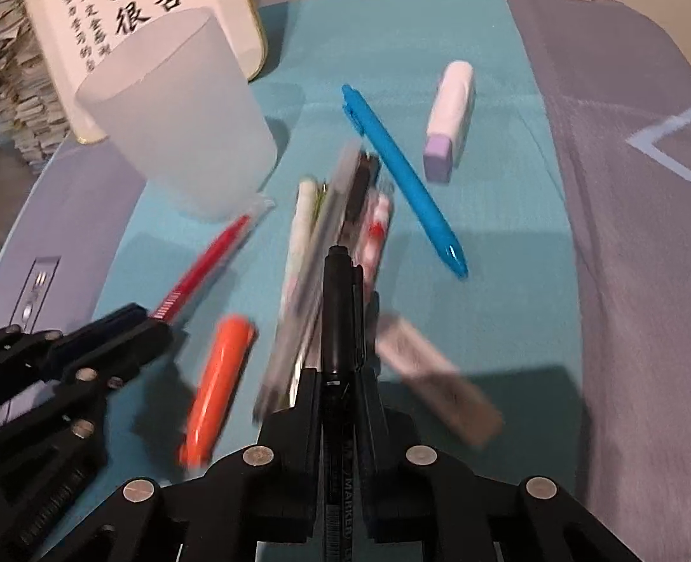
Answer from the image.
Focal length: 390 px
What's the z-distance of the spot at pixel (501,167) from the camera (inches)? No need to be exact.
7in.

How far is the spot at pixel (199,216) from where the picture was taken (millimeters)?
202mm.

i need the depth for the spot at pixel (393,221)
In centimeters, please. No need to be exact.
18cm.

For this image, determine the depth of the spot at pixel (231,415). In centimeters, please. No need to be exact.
15cm.

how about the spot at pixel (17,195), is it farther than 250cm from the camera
Nope.

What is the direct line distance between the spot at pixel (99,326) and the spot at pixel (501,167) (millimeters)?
202mm.

